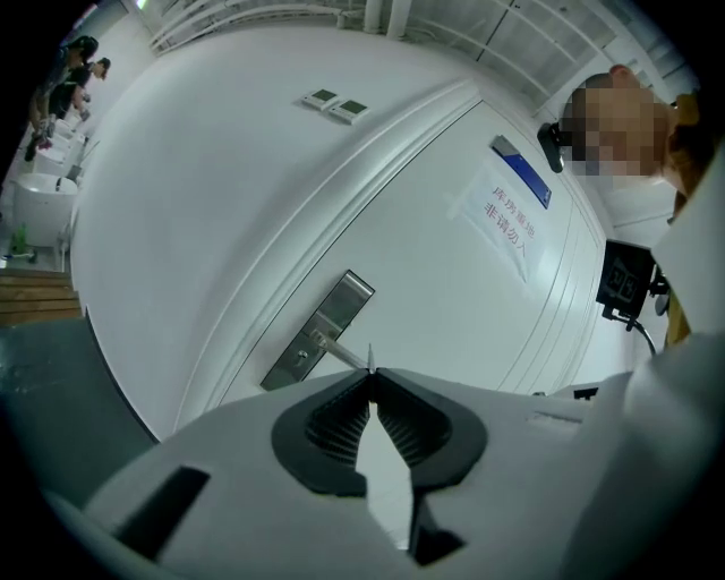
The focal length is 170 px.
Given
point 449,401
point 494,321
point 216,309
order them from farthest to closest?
1. point 494,321
2. point 216,309
3. point 449,401

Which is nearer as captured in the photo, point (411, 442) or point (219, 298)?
point (411, 442)

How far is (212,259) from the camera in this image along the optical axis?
0.286m

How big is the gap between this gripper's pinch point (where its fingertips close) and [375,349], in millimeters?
207

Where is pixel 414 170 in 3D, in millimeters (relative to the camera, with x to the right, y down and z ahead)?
(107, -257, 320)

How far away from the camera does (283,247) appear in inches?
11.27

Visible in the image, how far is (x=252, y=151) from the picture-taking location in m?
0.297

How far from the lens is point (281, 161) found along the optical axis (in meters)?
0.300

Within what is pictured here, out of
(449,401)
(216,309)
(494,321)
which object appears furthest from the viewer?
(494,321)

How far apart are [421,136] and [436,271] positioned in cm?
32.8

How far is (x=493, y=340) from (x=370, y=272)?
0.309 m

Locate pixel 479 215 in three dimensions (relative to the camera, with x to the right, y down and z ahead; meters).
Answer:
(0.259, -0.165, 0.325)

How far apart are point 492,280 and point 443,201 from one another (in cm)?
20.1

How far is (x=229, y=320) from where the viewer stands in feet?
0.915

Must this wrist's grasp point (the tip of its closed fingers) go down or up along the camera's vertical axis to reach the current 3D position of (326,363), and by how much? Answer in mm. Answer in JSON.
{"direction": "down", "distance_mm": 86}

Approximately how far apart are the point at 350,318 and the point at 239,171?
0.416m

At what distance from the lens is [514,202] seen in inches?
13.10

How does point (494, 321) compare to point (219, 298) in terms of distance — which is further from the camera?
point (494, 321)

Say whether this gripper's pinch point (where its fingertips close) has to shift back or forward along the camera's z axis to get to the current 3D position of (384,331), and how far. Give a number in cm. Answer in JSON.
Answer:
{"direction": "forward", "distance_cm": 20.0}

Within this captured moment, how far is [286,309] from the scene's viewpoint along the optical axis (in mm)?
302

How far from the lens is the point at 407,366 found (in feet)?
1.016

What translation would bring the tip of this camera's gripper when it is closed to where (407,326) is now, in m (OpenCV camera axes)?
(0.072, 0.018, 0.202)

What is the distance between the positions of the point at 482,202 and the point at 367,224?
0.279m

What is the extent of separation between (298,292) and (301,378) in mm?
169

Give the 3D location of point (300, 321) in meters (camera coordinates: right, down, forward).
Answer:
(-0.119, 0.060, 0.303)

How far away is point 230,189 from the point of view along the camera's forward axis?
293mm

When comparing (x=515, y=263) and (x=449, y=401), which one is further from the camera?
(x=515, y=263)
